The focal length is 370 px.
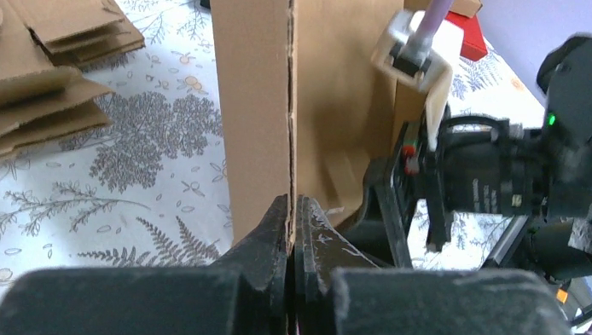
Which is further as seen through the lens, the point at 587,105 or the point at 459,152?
the point at 459,152

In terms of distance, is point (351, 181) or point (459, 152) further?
point (351, 181)

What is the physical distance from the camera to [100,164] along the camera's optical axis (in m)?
0.277

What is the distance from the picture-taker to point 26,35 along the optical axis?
0.881ft

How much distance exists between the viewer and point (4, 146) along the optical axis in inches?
8.72

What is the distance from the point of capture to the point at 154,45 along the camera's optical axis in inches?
13.44

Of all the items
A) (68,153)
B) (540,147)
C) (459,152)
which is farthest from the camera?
(68,153)

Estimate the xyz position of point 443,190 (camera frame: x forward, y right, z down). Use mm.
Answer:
(226, 91, 14)

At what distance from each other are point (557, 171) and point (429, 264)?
202mm

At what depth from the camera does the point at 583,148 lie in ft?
0.550

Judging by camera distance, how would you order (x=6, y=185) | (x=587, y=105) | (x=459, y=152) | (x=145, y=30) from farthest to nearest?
(x=145, y=30), (x=6, y=185), (x=459, y=152), (x=587, y=105)

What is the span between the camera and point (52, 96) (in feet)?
0.801

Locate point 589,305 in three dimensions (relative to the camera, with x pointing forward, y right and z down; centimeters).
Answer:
(44.1, 36.0, 17.0)

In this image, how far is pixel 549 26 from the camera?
58.8 cm

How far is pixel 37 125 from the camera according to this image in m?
0.237

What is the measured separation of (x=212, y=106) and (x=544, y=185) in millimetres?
267

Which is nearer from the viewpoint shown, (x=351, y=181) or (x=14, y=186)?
(x=14, y=186)

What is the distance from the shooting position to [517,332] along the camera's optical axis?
3.0 cm

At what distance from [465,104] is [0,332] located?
0.572 meters

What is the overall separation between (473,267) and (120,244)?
350mm

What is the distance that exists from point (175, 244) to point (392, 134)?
0.632 feet

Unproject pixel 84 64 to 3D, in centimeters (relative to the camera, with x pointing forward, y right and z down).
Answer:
(28.4, -16.5, -8.0)

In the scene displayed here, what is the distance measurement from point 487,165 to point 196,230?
211 mm
